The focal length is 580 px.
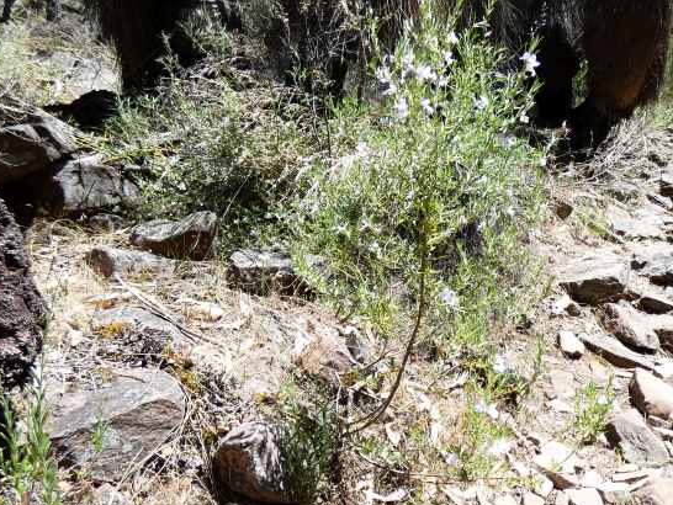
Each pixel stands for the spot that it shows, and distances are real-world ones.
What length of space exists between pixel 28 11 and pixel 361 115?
6116 mm

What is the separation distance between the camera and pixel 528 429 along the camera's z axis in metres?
2.09

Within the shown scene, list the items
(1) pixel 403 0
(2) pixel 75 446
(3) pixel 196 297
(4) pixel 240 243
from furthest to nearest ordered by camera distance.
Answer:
(1) pixel 403 0 > (4) pixel 240 243 > (3) pixel 196 297 > (2) pixel 75 446

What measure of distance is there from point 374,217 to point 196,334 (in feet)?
2.44

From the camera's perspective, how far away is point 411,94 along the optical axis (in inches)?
56.3

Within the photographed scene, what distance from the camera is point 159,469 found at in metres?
1.50

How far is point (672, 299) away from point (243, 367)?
7.96 feet

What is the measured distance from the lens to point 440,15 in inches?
136

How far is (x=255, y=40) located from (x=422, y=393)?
2342mm

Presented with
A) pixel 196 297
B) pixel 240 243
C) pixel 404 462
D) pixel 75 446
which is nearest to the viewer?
pixel 75 446

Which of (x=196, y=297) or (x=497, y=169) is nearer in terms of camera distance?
(x=497, y=169)

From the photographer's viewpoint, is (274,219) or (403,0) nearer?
(274,219)

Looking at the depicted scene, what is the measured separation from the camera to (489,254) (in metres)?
1.95

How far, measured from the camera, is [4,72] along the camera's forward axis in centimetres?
295

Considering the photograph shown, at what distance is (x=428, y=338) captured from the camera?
1.93m

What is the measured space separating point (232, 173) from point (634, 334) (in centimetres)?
206

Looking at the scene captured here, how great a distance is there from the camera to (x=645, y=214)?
431cm

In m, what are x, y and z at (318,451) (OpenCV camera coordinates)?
(-0.05, 0.52, 1.52)

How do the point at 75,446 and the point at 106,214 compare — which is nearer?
the point at 75,446

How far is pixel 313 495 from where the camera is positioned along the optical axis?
1.53m

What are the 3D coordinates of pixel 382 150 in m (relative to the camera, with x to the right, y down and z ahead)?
(0.15, -0.32, 1.84)

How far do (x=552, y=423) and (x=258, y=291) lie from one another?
1.23 m

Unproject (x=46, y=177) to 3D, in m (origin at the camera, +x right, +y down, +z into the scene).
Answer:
(-1.30, -0.34, 2.63)
